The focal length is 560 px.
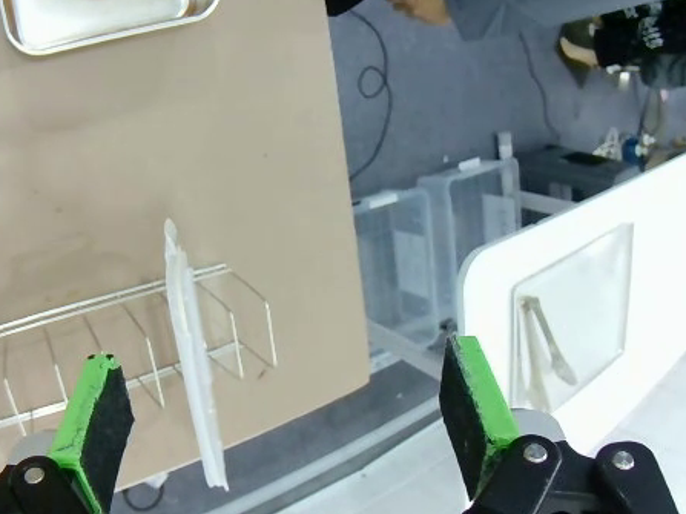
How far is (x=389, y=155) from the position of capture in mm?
1714

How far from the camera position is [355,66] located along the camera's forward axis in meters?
1.581

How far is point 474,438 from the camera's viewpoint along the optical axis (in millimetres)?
109

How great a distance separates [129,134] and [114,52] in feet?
0.249

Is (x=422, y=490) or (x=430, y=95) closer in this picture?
(x=430, y=95)

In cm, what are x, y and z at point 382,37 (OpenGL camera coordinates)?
(12.8, 66.7, -160.6)

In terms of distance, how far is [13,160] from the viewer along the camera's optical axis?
41.5 cm

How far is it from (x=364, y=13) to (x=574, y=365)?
3.778 ft

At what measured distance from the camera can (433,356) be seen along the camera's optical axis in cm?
116.3

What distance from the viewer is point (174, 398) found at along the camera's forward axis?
534 mm

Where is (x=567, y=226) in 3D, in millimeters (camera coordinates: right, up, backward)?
(373, 48, -874)

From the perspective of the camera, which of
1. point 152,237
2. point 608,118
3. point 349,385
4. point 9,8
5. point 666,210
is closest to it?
point 9,8

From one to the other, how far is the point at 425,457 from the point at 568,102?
1.573 meters

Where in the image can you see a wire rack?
(83, 307)

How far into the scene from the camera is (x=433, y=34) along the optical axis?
169.9 centimetres

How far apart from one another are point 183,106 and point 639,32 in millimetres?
2073

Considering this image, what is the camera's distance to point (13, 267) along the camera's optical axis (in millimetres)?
431

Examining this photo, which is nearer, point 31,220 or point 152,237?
point 31,220
